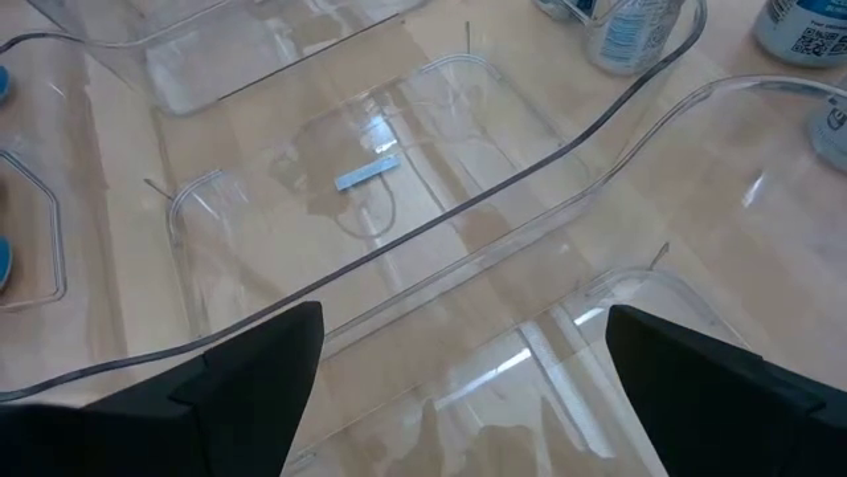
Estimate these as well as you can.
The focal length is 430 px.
- end effector centering move for the blue-tabbed soda can at (801, 25) (cm; positive means right and up): 18.9, 8.3
- axial distance tip to the blue-tabbed soda can at (801, 25) (cm): 15.7
